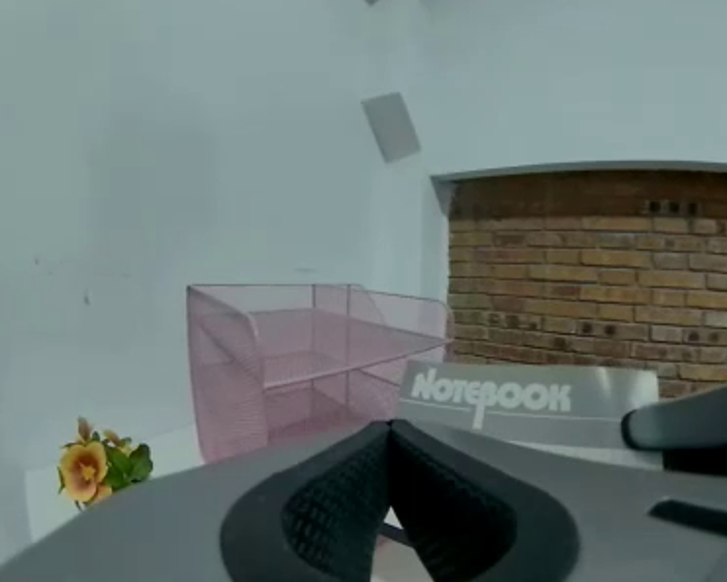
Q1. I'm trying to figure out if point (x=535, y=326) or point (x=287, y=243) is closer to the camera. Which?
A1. Point (x=287, y=243)

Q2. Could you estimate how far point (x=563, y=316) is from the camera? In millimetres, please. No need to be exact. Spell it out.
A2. Eight hundred twenty-eight millimetres

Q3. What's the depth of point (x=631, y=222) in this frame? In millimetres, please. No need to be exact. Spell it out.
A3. Six hundred ninety-three millimetres

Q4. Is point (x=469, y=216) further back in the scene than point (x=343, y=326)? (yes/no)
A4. Yes

